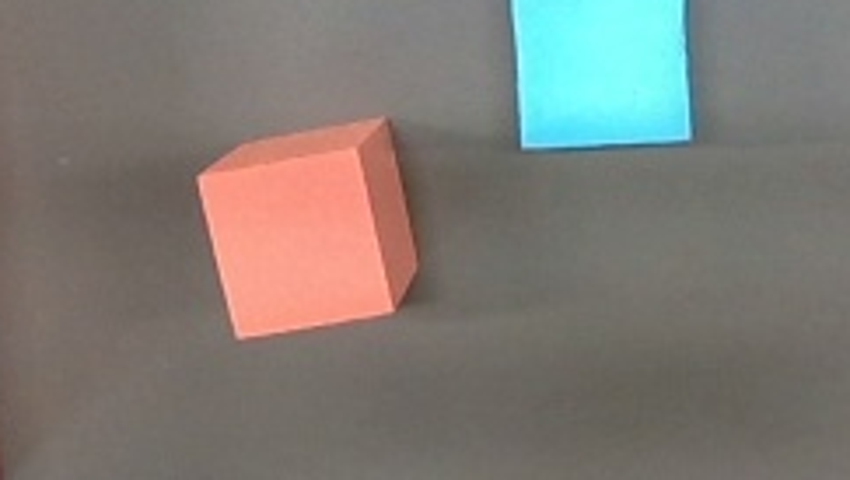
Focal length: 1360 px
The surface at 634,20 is 63 millimeters above the table.
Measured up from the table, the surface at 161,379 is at 0 millimeters.
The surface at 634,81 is 63 millimeters above the table.
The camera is 518 millimeters above the table.
